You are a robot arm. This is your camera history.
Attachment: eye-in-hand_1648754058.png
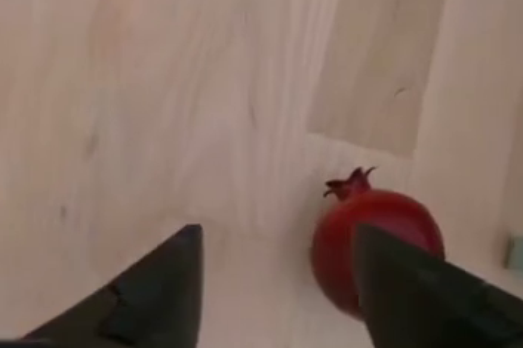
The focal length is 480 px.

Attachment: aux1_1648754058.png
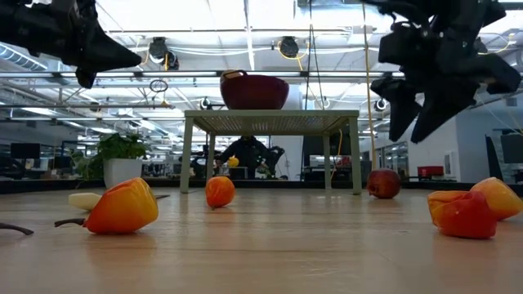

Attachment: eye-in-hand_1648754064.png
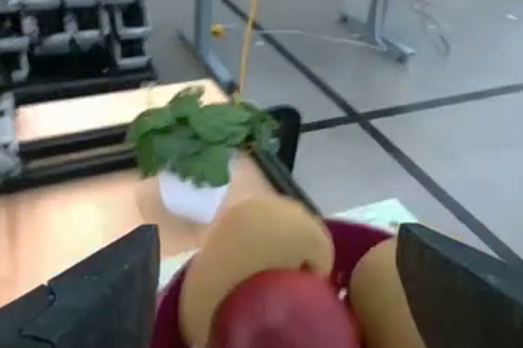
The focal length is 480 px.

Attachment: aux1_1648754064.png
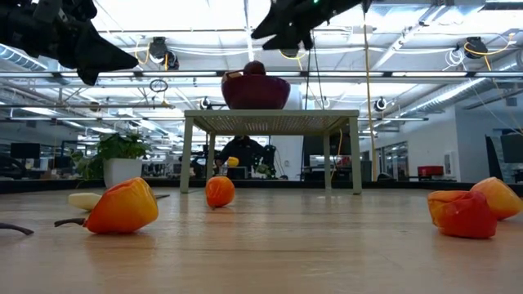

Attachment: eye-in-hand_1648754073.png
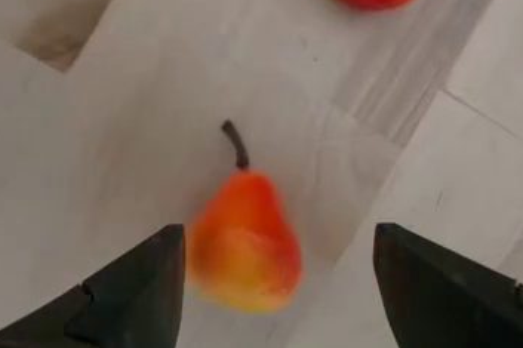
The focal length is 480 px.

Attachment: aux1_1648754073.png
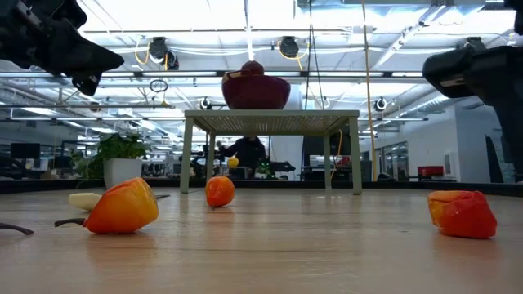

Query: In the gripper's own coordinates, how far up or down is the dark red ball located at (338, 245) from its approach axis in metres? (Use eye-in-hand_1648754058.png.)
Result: In the end effector frame, the vertical misalignment between the approach axis and the dark red ball located at (338, 245) is 0.028 m down.
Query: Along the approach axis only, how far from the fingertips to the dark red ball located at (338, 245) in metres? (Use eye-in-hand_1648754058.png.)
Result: Depth-wise, along the approach, the dark red ball located at (338, 245) lies in front of the fingers by 0.047 m.
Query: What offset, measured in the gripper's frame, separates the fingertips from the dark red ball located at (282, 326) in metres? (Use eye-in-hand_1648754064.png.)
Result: Your fingertips get to the dark red ball located at (282, 326) if you move the hand 0.004 m to the right, 0.036 m down and 0.016 m forward.
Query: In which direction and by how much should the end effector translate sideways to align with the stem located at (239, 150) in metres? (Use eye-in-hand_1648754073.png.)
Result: The side-to-side move that centers the gripper on the stem located at (239, 150) is 0.008 m to the left.
